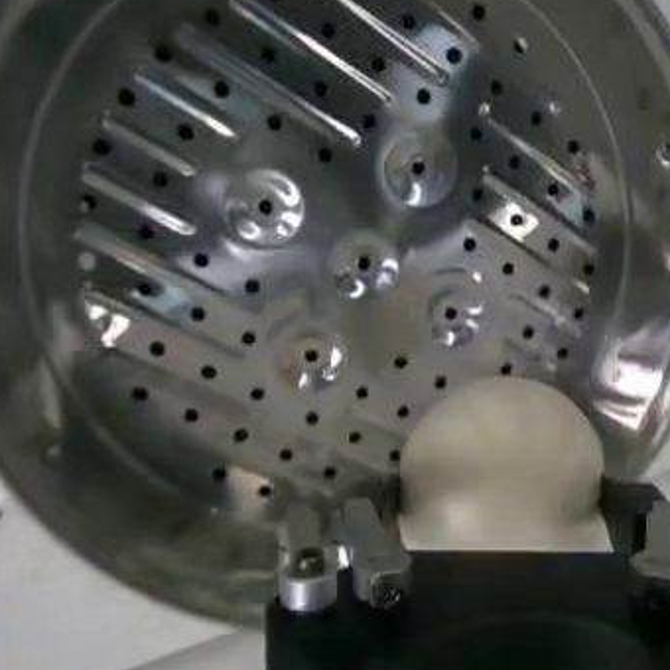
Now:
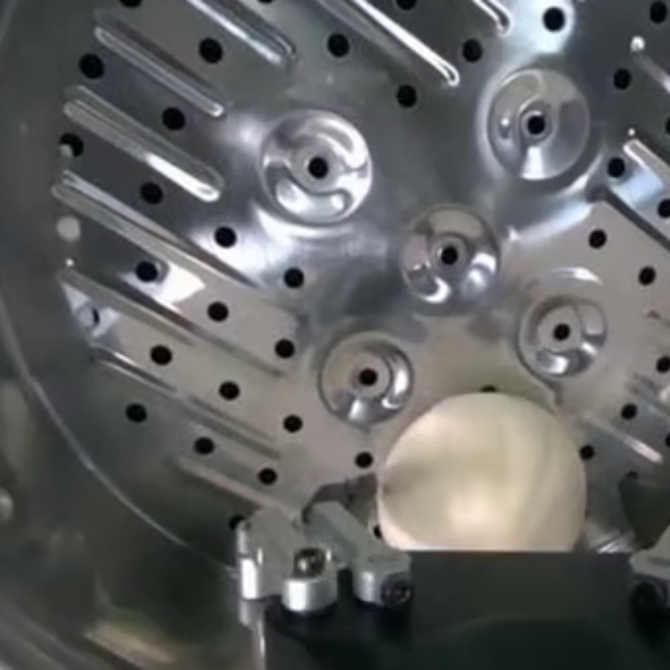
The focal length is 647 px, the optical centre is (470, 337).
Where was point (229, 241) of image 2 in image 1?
[204, 263]
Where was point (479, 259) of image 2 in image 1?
[386, 264]
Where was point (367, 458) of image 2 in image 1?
[314, 416]
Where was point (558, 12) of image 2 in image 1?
[426, 92]
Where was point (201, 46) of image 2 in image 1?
[179, 129]
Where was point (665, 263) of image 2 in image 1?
[520, 259]
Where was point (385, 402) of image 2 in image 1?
[325, 374]
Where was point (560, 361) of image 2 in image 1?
[450, 335]
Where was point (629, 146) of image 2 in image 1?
[486, 179]
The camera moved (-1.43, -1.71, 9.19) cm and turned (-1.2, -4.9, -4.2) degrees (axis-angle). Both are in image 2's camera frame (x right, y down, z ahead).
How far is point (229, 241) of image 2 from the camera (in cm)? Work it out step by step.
Match in image 1: (204, 263)
Lens distortion: small
Corrected for the turn = (204, 263) rotated by (1.2, 4.9, 4.2) degrees = (272, 235)
Disparity in x = 272 − 229 = 43 px
Pixels from centre = 272 − 470 = -198 px
Depth = (focal length × move right − pixels from centre × move ahead) / disparity = (647 × (-1.43) − (-198) × 9.19) / 43 = (-925.21 − (-1819.62)) / 43 = 894.41 / 43 = 20.8 cm
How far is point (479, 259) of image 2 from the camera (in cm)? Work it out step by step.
Match in image 1: (386, 264)
Lens distortion: small
Corrected for the turn = (386, 264) rotated by (1.2, 4.9, 4.2) degrees = (448, 247)
Disparity in x = 448 − 479 = -31 px
Pixels from centre = 448 − 470 = -22 px
Depth = (focal length × move right − pixels from centre × move ahead) / disparity = (647 × (-1.43) − (-22) × 9.19) / (-31) = (-925.21 − (-202.18)) / (-31) = -723.03 / (-31) = 23.3 cm
